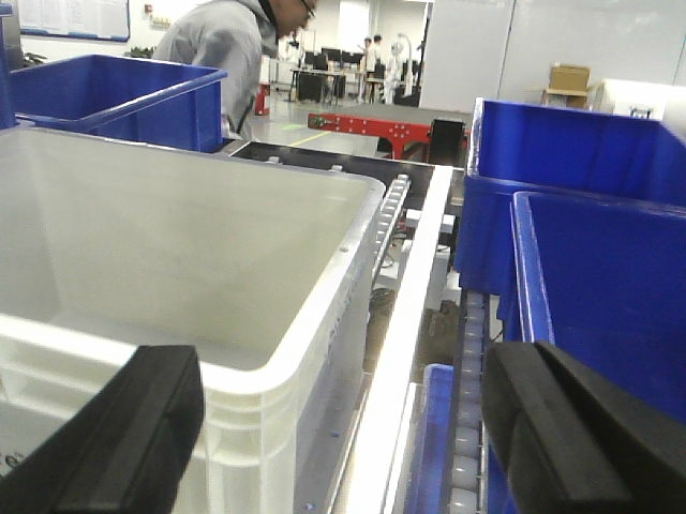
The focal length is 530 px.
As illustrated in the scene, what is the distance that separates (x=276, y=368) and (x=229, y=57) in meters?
1.383

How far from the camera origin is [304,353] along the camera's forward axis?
0.270 m

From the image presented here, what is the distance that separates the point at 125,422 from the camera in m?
0.087

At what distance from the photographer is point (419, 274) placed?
2.398 feet

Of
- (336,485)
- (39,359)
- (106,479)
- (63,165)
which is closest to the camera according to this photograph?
(106,479)

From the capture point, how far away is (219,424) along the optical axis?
10.03 inches

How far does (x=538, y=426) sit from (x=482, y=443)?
46.7cm

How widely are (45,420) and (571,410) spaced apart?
0.295 m

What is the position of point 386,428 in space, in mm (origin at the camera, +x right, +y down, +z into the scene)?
(41, 170, 482)

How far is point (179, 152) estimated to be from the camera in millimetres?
516

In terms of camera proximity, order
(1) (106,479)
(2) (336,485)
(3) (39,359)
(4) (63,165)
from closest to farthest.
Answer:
1. (1) (106,479)
2. (3) (39,359)
3. (2) (336,485)
4. (4) (63,165)

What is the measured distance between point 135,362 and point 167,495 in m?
0.026

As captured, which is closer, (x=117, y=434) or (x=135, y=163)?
(x=117, y=434)

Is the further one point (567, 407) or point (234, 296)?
point (234, 296)

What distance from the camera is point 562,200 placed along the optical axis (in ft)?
2.003

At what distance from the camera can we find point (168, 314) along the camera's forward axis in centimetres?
59.5

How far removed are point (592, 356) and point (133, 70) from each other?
1056 mm

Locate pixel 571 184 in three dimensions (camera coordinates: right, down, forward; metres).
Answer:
(0.439, -0.107, 1.014)

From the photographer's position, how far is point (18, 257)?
56.6 cm

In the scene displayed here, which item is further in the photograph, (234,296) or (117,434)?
(234,296)

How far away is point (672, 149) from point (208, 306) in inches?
30.65

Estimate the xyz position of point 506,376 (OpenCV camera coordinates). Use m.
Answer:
(0.032, 0.026, 0.103)

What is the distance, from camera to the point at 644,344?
0.637m
